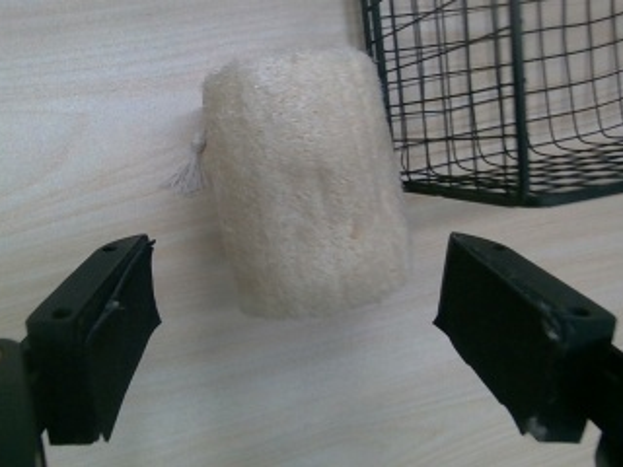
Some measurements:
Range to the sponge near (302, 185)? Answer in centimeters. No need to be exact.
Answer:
12 cm
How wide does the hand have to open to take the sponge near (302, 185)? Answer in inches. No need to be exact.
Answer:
2 in
